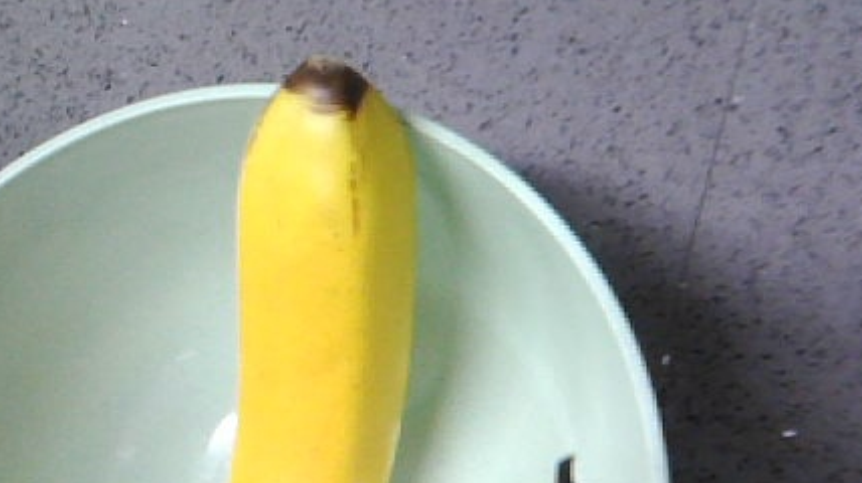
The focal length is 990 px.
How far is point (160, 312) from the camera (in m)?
0.28
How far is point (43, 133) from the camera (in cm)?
35.8
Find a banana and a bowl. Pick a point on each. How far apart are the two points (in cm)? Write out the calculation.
Banana: at (329, 172), depth ≈ 20.9 cm
Bowl: at (65, 312), depth ≈ 26.4 cm
Difference in the image plane ≈ 8.6 cm
Depth difference = 26.4 - 20.9 = 5.5 cm
Total distance = √(difference in the image plane² + depth difference²) = √(8.6² + 5.5²) = 10.2 cm
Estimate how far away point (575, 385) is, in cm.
25.0
